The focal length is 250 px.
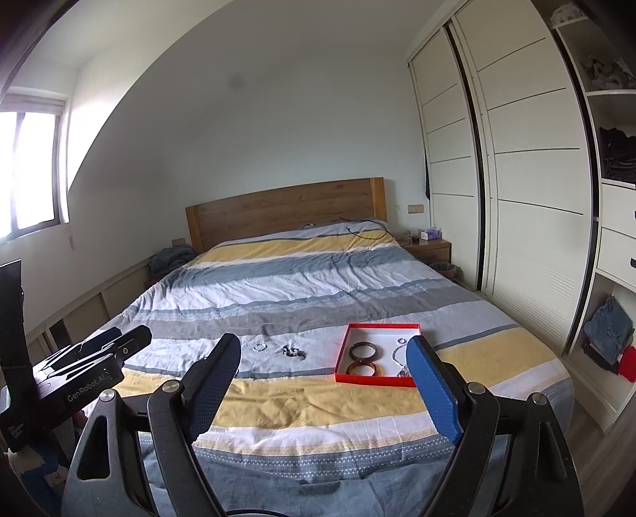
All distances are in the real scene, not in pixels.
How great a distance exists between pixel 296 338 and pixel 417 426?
0.453 m

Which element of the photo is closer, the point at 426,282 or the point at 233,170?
the point at 426,282

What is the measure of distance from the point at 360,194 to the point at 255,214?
95.8cm

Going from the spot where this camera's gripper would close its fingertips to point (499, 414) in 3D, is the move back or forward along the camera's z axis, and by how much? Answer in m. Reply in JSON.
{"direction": "back", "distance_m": 0.073}

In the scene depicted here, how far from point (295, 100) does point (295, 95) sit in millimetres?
55

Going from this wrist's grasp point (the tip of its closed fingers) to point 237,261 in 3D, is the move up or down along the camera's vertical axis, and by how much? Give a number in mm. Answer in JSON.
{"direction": "up", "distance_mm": 107}

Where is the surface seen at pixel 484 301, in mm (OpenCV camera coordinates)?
(591, 110, 759)

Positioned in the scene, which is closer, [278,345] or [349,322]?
[278,345]

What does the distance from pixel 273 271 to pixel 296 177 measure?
1098 millimetres

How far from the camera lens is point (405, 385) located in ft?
1.584

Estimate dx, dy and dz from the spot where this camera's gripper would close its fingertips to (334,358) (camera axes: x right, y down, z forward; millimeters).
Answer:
(28, 193, 493)

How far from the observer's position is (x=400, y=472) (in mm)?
290

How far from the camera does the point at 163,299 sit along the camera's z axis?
3.730 ft

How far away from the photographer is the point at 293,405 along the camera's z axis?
476mm

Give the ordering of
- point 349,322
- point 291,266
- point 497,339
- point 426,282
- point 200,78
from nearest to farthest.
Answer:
point 497,339
point 349,322
point 426,282
point 291,266
point 200,78

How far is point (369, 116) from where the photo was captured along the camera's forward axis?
6.417 ft

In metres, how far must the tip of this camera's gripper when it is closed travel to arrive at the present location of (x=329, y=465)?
0.358

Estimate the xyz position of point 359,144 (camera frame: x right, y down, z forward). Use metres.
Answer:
(0.333, -1.169, 2.032)

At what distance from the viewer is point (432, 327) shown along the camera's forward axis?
0.669 m

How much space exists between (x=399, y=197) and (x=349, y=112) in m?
0.943

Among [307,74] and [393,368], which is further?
[307,74]

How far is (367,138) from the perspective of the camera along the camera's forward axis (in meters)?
2.019

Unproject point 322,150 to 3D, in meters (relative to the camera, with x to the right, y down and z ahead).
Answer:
(-0.011, -1.092, 2.038)

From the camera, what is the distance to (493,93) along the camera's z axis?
926 millimetres

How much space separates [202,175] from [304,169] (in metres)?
0.984

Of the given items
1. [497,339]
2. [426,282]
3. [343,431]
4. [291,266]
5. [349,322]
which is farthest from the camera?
[291,266]

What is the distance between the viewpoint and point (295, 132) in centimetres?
197.5
